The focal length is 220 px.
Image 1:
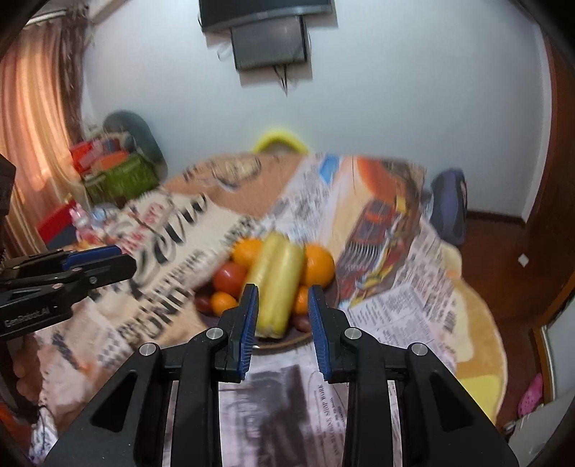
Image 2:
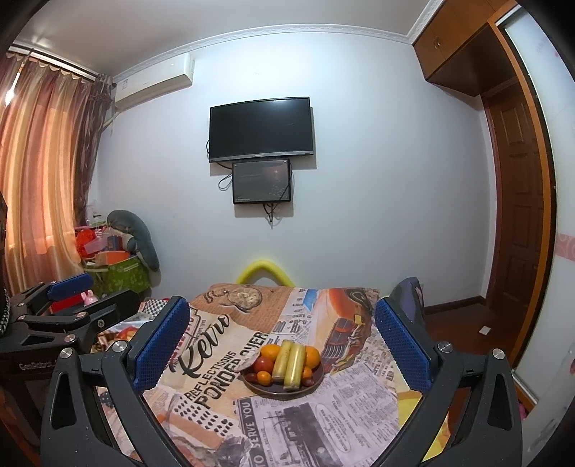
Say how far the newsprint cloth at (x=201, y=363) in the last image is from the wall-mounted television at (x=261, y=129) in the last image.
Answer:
Straight line: 54.3 in.
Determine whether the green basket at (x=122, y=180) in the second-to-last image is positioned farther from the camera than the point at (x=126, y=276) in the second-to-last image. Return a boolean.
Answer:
true
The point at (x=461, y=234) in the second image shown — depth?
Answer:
About 56.1 in.
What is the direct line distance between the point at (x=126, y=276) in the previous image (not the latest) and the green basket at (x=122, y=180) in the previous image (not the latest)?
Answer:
Roughly 58.4 in in a straight line.
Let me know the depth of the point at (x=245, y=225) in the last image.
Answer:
Roughly 61.3 in from the viewpoint.
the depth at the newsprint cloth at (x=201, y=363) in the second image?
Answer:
18.5 in, roughly.
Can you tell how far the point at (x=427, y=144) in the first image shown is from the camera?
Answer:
It's 40.6 in away.
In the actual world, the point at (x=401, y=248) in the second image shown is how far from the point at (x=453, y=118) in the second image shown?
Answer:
Around 50.5 in, point to point.
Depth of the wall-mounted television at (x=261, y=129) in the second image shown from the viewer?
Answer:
53.9 in from the camera.
